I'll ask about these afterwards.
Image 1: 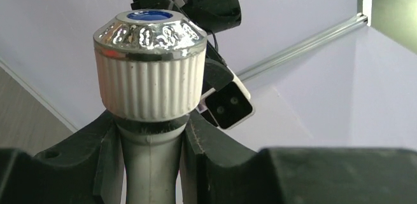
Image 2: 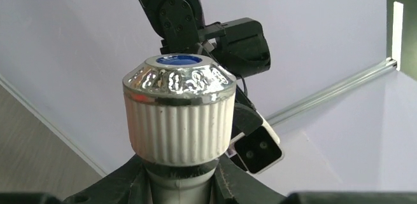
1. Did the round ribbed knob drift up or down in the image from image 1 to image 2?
down
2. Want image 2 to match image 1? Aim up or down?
down
